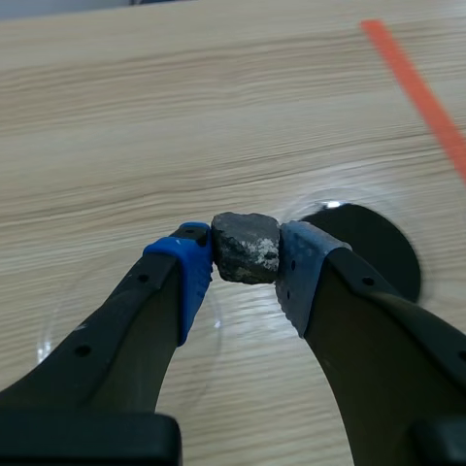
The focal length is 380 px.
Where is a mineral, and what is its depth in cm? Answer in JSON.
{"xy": [247, 248], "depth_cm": 12.8}
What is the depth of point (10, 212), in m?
0.23
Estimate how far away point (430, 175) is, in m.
0.25
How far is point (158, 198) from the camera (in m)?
0.24
